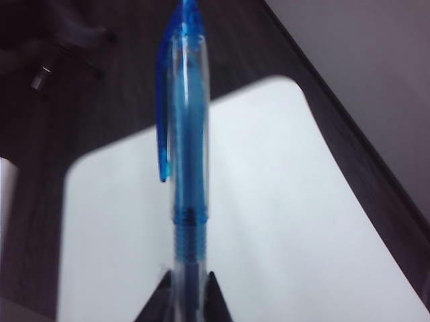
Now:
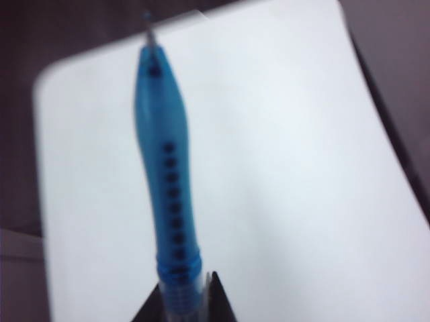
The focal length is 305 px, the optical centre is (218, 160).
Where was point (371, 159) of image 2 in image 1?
[335, 207]
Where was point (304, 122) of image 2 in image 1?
[274, 179]
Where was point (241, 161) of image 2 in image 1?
[219, 216]
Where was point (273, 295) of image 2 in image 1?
out of view
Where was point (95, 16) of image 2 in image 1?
[132, 124]
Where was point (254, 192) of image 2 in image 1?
[230, 243]
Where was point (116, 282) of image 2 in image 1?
out of view
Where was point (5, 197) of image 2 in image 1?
[36, 288]
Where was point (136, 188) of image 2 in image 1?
[127, 247]
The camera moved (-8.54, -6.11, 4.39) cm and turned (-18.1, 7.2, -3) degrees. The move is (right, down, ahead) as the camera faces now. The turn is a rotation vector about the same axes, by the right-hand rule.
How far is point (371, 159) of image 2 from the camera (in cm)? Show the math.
Match in image 1: (335, 207)
Lens distortion: small
With the camera's turn undone = (335, 207) rotated by (18.1, -7.2, 3) degrees = (293, 115)
Disparity in x = 293 - 371 = -78 px
Pixels from centre = 293 - 218 = 75 px
Depth = (focal length * move right - pixels from centre * move ahead) / disparity = (305 * (-8.54) - 75 * 4.39) / (-78) = (-2604.7 - 329.25) / (-78) = -2933.95 / (-78) = 37.6 cm
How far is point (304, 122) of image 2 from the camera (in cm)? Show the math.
Match in image 1: (274, 179)
Lens distortion: small
With the camera's turn undone = (274, 179) rotated by (18.1, -7.2, 3) degrees = (237, 83)
Disparity in x = 237 - 304 = -67 px
Pixels from centre = 237 - 218 = 19 px
Depth = (focal length * move right - pixels from centre * move ahead) / disparity = (305 * (-8.54) - 19 * 4.39) / (-67) = (-2604.7 - 83.41) / (-67) = -2688.11 / (-67) = 40.1 cm
